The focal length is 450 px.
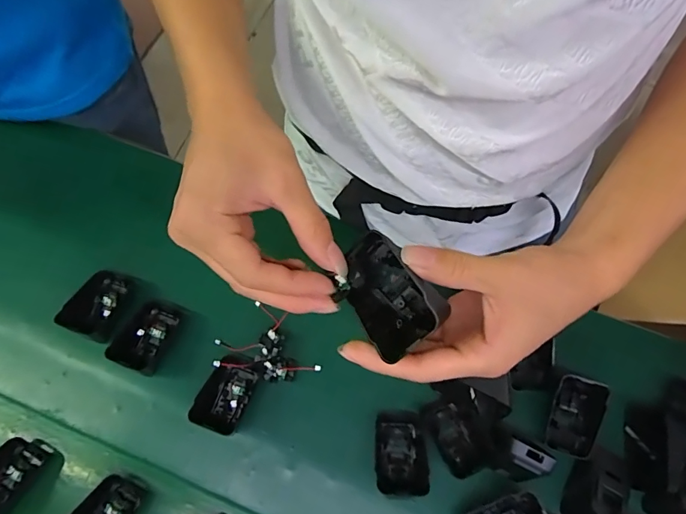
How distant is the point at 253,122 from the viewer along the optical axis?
250 mm

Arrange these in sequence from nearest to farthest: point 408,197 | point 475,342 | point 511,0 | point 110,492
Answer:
point 511,0, point 475,342, point 408,197, point 110,492

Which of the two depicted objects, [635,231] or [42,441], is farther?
[42,441]

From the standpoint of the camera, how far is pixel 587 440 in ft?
1.319

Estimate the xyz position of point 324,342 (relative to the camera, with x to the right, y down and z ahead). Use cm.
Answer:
(-1.9, 8.6, 44.7)

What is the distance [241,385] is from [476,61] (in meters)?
0.336

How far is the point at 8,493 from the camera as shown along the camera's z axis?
392 mm

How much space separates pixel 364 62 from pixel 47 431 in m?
0.439

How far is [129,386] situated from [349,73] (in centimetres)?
35.3

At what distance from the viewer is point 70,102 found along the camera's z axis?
51.5cm

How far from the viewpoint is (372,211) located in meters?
0.406

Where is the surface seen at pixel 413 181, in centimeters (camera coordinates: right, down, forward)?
(5.1, -5.5, 32.4)

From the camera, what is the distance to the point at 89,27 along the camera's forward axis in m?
0.472

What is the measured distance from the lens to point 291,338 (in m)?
0.445

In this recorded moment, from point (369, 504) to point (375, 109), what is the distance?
0.329 meters

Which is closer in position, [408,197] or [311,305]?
[311,305]

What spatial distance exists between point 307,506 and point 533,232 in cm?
33.4

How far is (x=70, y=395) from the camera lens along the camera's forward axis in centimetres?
42.5

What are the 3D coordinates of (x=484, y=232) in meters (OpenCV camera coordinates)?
(0.130, -0.023, 0.411)

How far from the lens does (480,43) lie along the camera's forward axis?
0.234 m

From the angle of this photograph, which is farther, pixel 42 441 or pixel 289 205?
pixel 42 441

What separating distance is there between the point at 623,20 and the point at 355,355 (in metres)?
0.224

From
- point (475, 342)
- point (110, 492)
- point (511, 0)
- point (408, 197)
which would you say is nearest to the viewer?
point (511, 0)
